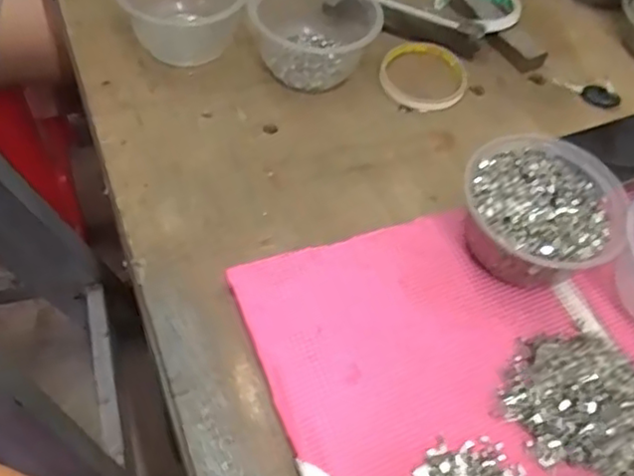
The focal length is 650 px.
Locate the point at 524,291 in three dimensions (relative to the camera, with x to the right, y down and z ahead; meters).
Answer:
(0.151, 0.039, 0.476)

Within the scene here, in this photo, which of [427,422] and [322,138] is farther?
[322,138]

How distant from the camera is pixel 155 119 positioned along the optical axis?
0.548m

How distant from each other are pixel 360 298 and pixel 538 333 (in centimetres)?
12.7

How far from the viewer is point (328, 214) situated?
512 mm

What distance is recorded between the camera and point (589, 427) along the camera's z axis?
1.341ft

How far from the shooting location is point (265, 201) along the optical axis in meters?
0.510

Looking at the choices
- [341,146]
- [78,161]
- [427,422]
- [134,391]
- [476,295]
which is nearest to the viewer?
[427,422]

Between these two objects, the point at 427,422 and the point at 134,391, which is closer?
the point at 427,422

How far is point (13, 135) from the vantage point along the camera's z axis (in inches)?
41.29

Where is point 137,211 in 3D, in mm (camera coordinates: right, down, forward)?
(-133, -20, 489)

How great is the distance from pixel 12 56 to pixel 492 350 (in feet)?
2.354

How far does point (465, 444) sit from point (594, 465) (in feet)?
0.263

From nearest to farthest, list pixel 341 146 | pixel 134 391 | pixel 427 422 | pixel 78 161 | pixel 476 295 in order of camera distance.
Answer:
pixel 427 422 → pixel 476 295 → pixel 341 146 → pixel 134 391 → pixel 78 161

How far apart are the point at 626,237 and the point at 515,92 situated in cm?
24.2

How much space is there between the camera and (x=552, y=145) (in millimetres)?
487

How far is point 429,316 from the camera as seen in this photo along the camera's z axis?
458 millimetres

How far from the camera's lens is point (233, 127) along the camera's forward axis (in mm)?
553

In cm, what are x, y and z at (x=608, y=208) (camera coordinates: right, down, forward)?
(20.7, -2.1, 46.3)

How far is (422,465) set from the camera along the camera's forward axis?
1.277 ft

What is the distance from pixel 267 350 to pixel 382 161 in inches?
7.99

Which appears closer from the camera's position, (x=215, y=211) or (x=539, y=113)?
(x=215, y=211)

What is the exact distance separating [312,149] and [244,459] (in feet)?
0.863
